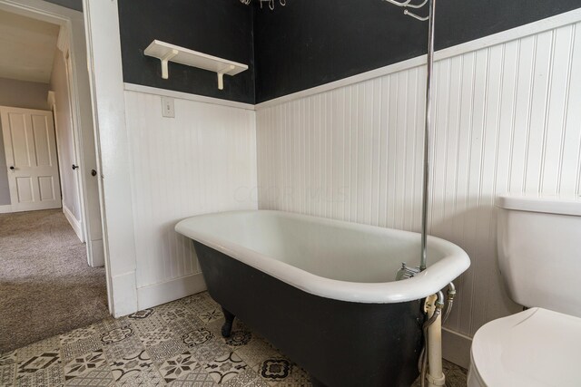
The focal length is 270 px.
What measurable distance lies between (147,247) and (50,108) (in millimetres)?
5403

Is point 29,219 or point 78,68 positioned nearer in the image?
point 78,68

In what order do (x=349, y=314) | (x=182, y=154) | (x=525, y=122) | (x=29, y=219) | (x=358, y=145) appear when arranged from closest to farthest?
(x=349, y=314) < (x=525, y=122) < (x=358, y=145) < (x=182, y=154) < (x=29, y=219)

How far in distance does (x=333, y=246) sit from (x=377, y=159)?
0.53 meters

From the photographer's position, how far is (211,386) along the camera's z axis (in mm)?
1086

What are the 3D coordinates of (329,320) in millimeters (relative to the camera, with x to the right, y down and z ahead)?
(113, 372, 784)

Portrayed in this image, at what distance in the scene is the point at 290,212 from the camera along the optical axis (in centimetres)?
183

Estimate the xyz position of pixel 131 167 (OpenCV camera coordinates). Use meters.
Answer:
(-0.96, -0.16, 1.62)

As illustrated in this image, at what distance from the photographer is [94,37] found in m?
1.45

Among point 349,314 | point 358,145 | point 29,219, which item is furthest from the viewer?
point 29,219

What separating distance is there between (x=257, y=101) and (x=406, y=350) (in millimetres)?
1918

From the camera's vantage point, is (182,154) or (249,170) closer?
(182,154)

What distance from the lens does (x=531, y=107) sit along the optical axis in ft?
3.20

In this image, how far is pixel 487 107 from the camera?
1.07 meters

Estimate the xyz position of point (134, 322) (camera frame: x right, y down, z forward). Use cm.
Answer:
(-91, 75, 156)

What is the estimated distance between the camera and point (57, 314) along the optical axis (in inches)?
63.8

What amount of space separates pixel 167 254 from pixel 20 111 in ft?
17.4

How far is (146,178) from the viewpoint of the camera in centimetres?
168

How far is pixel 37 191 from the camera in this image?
506cm

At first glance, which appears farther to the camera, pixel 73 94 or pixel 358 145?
pixel 73 94

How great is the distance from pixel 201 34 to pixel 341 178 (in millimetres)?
1385

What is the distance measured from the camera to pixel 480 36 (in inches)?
41.9

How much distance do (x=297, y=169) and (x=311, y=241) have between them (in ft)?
1.74
